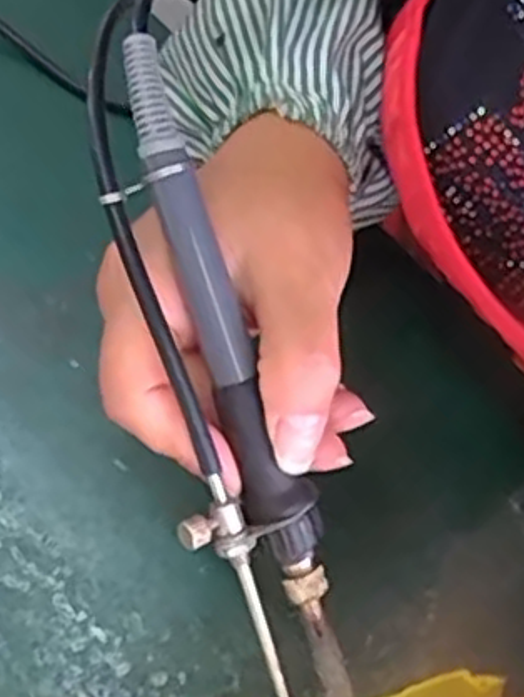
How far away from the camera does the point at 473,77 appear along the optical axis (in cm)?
26.4

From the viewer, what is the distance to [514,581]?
0.334 m

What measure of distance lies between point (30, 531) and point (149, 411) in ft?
0.367

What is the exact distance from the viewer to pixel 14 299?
1.249 feet

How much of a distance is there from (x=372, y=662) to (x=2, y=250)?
0.217 meters

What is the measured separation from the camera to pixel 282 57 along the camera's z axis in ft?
0.991

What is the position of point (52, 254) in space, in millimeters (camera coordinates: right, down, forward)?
(-86, -39, 393)

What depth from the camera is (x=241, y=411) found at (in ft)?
0.841

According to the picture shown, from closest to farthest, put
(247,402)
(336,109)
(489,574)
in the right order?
1. (247,402)
2. (336,109)
3. (489,574)

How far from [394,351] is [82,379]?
0.396 ft

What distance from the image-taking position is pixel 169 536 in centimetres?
33.9

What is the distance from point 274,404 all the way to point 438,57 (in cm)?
11.3

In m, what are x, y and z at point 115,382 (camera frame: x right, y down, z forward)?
(-0.039, 0.009, 0.256)

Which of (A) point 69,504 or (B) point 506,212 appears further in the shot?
(A) point 69,504

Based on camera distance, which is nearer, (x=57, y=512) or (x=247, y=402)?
(x=247, y=402)

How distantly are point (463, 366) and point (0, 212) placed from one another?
0.663ft

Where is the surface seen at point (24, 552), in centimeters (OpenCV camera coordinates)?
(-8.2, 7.1, 33.7)

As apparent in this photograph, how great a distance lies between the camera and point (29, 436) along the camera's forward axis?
13.99 inches

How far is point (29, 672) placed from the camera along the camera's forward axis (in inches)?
12.54

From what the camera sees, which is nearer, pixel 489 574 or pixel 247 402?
pixel 247 402

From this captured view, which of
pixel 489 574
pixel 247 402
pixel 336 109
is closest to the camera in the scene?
pixel 247 402

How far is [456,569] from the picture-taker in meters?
0.335

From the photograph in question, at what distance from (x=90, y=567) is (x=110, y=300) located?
4.65 inches
